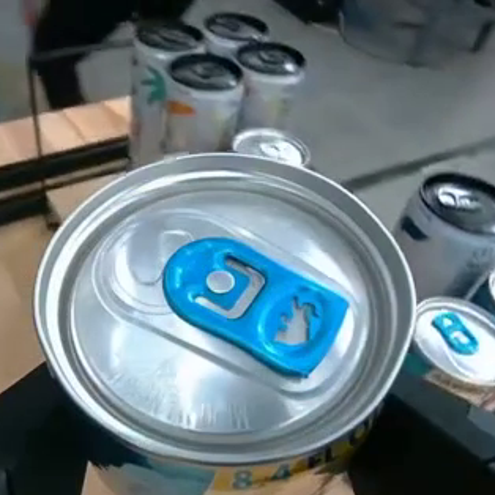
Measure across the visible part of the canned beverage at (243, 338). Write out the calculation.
True size ~ 4.9 cm
Opposite edges: (89, 434), (395, 244)
Size in pixels = sqrt((395 - 89)**2 + (434 - 244)**2) = 360 px
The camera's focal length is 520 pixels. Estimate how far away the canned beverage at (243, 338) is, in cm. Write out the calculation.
Distance from the camera = focal length * true size / size in pixels = 520 * 4.9 / 360 = 7.1 cm
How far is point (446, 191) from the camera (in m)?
0.29
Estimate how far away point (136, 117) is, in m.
0.43
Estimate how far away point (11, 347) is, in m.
0.43
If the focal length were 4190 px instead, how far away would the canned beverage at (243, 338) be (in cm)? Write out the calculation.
Distance from the camera = focal length * true size / size in pixels = 4190 * 4.9 / 360 = 57.0 cm
